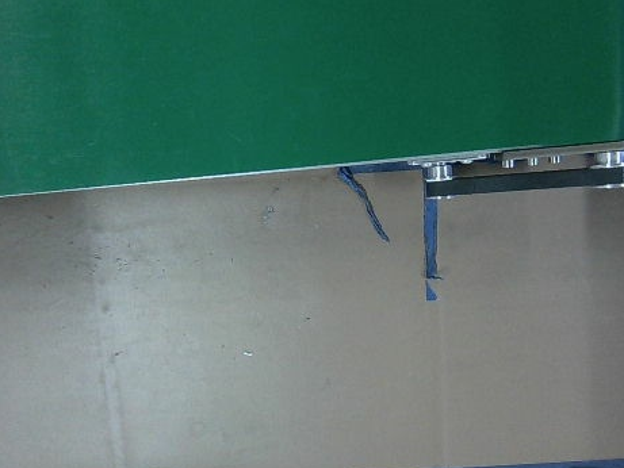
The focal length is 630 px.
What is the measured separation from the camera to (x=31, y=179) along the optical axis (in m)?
0.39

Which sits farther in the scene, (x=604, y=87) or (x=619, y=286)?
(x=619, y=286)

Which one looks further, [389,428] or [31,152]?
[389,428]

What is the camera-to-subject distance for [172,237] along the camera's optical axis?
46.5 cm

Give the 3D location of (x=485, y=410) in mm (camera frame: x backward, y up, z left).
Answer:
(-469, -134, -131)

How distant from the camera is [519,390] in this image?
0.47 m

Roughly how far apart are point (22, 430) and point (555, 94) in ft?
1.49

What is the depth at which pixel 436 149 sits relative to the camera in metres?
0.38

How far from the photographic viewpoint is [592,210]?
45.0 cm

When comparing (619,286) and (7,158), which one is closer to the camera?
(7,158)

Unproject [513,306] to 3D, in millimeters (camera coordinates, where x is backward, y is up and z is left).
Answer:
(-459, -53, -149)

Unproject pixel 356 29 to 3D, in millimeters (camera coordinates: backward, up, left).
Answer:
(-377, 121, -27)

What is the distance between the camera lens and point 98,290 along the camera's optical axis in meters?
0.47

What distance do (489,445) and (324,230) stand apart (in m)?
0.21

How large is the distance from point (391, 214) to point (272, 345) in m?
0.13

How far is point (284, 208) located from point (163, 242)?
3.68 inches

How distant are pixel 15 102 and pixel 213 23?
13.0 cm

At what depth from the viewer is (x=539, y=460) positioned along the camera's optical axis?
47.1cm

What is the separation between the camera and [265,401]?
476 mm

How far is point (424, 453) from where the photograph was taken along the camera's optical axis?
0.47 m

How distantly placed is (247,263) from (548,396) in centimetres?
24.8
